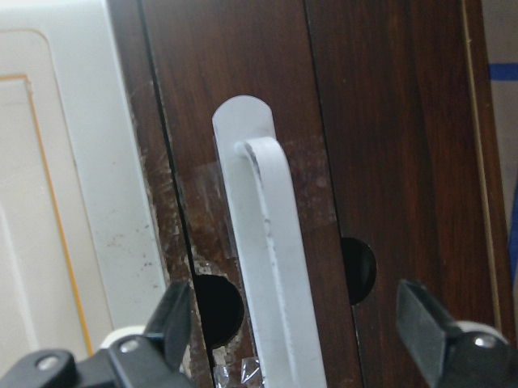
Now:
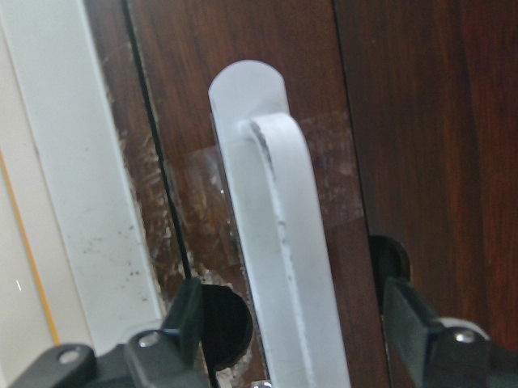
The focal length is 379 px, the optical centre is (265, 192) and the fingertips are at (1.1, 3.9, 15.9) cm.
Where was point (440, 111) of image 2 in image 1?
[399, 137]
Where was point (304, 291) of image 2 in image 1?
[285, 277]
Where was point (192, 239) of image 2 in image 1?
[196, 236]
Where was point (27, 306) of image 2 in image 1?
[61, 290]
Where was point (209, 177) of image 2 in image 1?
[210, 186]
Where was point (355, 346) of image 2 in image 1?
[330, 331]
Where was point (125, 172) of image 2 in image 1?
[143, 181]
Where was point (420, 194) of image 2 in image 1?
[383, 203]
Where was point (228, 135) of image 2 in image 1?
[227, 153]
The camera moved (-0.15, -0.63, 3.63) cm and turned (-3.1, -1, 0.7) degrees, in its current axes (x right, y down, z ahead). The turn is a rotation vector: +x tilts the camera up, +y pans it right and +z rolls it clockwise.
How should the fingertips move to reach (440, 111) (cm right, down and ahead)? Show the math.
In image 1: (399, 137)
Lens distortion: small
Corrected for the turn = (399, 137) rotated by (3.1, 1, -0.7) degrees = (407, 114)
Shift in x = 407 - 440 = -33 px
Pixels from centre = 407 - 265 = 142 px
Depth = (focal length * move right - pixels from centre * move ahead) / shift = (379 * (-0.15) - 142 * 3.63) / (-33) = (-56.85 - 515.46) / (-33) = -572.31 / (-33) = 17.3 cm
Right of the camera = (x - centre x) * depth / focal length = (440 - 265) * 17.3 / 379 = 8.0 cm
Down from the camera = (y - centre y) * depth / focal length = (111 - 192) * 17.3 / 379 = -3.7 cm
From the fingertips = (right, down, depth) - fingertips = (8.0, -3.7, 17.3) - (1.1, 3.9, 15.9) = (6.9, -7.6, 1.4) cm
Would the fingertips close on that exact spot? no
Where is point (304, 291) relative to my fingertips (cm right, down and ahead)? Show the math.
In image 1: (285, 277)
Lens distortion: small
Corrected for the turn = (285, 277) rotated by (3.1, 1, -0.7) degrees = (292, 255)
Shift in y = 255 - 291 = -36 px
Pixels from centre = 255 - 192 = 63 px
Depth = (focal length * move down - pixels from centre * move ahead) / shift = (379 * (-0.63) - 63 * 3.63) / (-36) = (-238.77 - 228.69) / (-36) = -467.46 / (-36) = 13.0 cm
Right of the camera = (x - centre x) * depth / focal length = (304 - 265) * 13.0 / 379 = 1.3 cm
Down from the camera = (y - centre y) * depth / focal length = (291 - 192) * 13.0 / 379 = 3.4 cm
From the fingertips = (right, down, depth) - fingertips = (1.3, 3.4, 13.0) - (1.1, 3.9, 15.9) = (0.2, -0.5, -2.9) cm
Would the fingertips close on that exact spot? maybe
